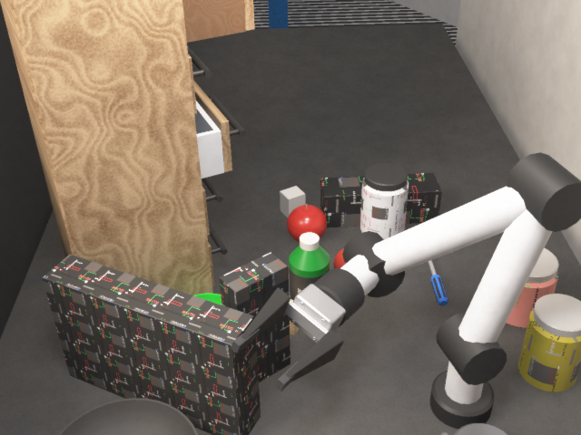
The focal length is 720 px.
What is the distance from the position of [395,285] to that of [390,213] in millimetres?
256

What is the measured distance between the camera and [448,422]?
0.965 metres

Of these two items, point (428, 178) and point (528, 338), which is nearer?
point (528, 338)

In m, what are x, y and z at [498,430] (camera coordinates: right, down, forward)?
(0.267, 0.273, 0.924)

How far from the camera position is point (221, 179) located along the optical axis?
148.8 cm

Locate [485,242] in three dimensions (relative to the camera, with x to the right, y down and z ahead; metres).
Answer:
(0.351, 0.045, 1.301)

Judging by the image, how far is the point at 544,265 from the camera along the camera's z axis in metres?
1.081

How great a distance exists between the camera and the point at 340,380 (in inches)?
41.06

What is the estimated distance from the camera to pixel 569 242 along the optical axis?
1416 millimetres

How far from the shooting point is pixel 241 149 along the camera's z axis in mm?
1587

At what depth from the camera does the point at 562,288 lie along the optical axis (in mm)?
1196

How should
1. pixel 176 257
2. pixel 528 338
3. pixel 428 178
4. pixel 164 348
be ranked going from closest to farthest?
pixel 164 348 → pixel 528 338 → pixel 176 257 → pixel 428 178

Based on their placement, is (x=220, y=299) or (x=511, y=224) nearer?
(x=511, y=224)

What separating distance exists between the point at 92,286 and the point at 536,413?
0.622 m

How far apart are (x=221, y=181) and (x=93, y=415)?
640 mm

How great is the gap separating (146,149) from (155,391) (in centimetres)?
32.6

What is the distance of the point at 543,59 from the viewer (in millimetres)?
1520

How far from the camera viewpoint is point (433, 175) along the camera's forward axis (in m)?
1.357

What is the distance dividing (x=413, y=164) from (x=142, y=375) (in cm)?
79.1

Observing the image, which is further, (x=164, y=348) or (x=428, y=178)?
(x=428, y=178)

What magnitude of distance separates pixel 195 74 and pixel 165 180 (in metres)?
0.154

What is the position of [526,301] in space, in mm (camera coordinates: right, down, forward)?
(355, 126, 1084)

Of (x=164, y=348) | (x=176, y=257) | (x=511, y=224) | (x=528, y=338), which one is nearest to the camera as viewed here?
(x=511, y=224)
